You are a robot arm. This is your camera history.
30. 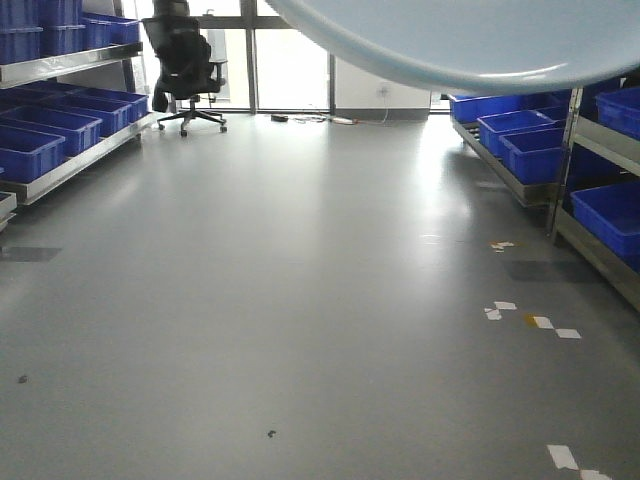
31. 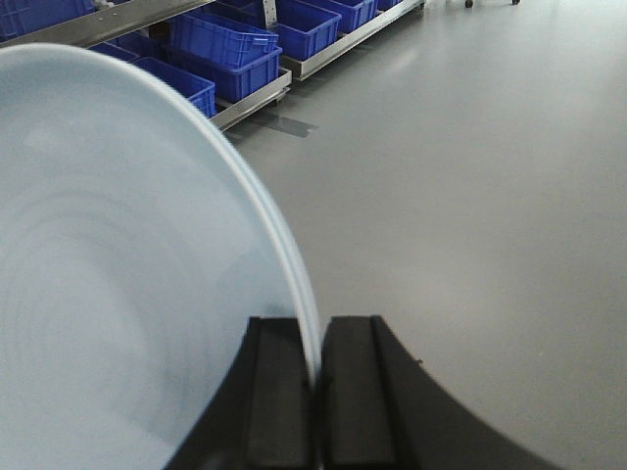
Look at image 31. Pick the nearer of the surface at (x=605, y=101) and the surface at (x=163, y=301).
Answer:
The surface at (x=163, y=301) is nearer.
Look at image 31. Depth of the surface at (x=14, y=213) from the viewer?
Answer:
It's 6.0 in away.
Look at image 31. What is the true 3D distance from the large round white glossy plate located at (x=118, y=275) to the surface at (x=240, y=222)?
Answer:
Approximately 1.9 in.
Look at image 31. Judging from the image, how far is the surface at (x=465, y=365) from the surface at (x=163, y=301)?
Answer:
Looks like 51.9 in.
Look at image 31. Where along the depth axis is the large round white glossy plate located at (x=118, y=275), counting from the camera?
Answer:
Maybe 5.8 in.
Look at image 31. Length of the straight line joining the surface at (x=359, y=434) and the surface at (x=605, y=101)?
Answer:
approx 112.7 in
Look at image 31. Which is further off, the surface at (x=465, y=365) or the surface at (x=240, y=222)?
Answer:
It's the surface at (x=465, y=365).
